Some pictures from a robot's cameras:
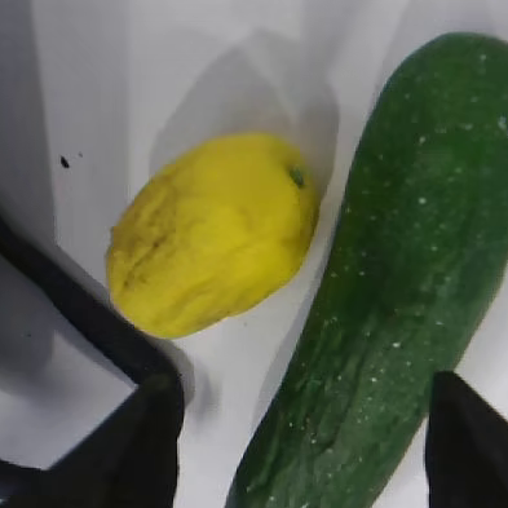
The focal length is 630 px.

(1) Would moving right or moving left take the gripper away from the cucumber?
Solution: left
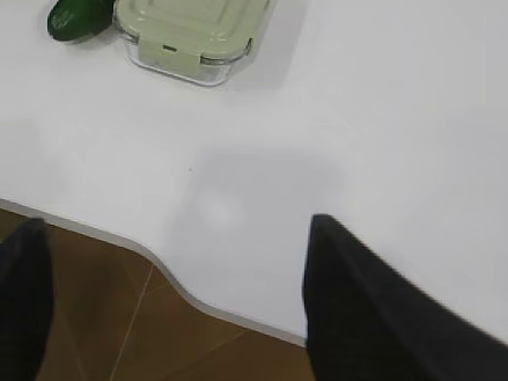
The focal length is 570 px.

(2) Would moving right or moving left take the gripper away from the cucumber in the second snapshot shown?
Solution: right
